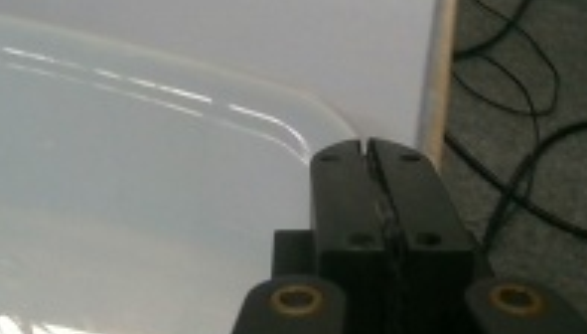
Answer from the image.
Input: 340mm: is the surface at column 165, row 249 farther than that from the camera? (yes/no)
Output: no
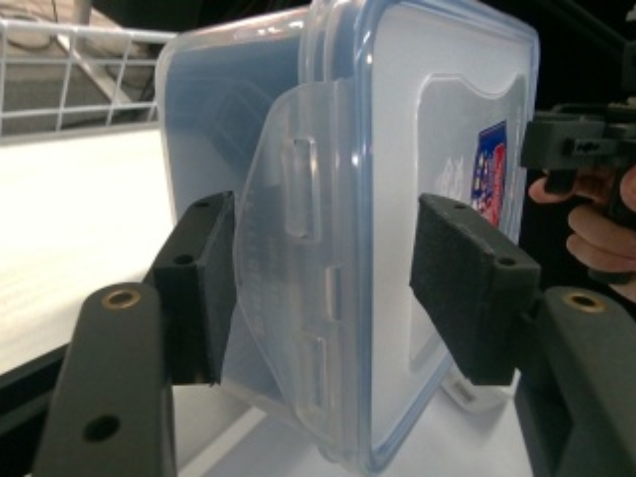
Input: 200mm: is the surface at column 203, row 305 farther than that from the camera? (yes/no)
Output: no
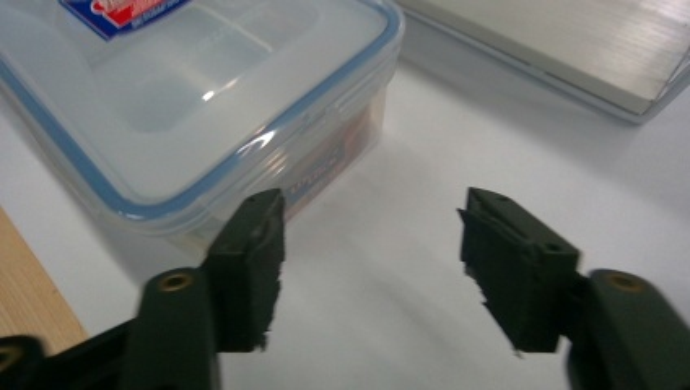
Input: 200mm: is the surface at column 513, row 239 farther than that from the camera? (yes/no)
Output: no
